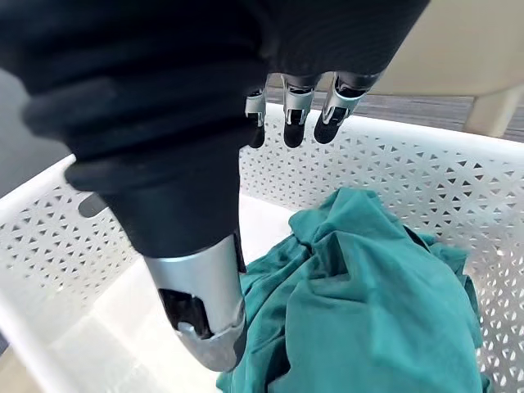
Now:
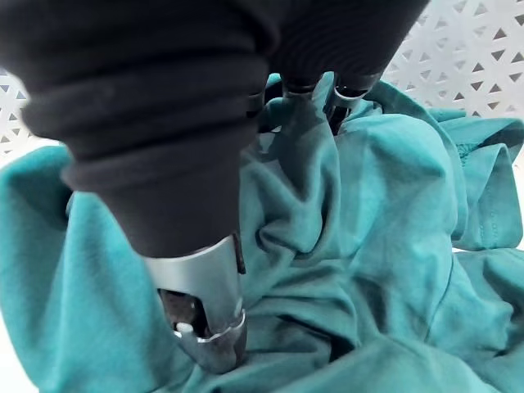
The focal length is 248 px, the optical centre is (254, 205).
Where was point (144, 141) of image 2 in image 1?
on the gripper
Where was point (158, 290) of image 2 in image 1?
on the gripper
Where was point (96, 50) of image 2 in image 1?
on the gripper
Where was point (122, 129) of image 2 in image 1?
on the gripper
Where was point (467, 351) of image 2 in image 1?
out of view
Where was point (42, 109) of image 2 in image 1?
on the gripper
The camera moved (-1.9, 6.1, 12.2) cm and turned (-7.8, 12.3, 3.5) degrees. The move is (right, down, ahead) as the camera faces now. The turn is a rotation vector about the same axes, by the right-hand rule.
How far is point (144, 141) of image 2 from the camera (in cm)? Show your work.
Same point in image 1: it moves with the camera, so can't triangulate
Estimated depth ≈ 4.7 cm
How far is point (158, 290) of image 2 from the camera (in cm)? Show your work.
Same point in image 1: it moves with the camera, so can't triangulate
Estimated depth ≈ 6.8 cm
